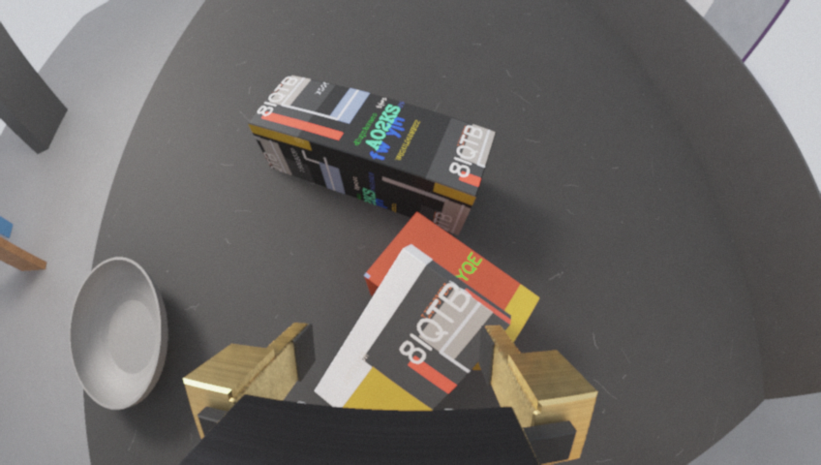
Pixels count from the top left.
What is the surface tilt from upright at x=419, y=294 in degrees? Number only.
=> 53
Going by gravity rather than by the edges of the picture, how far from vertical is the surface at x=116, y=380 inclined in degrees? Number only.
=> 63
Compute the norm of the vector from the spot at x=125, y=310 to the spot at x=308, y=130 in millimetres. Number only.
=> 264
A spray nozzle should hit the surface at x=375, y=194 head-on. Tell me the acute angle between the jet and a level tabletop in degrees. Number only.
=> 0
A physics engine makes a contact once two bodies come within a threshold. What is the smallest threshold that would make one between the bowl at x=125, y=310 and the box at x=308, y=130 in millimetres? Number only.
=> 159
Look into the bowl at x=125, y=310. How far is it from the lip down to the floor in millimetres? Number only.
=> 33
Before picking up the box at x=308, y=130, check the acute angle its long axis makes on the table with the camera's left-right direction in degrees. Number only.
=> 21
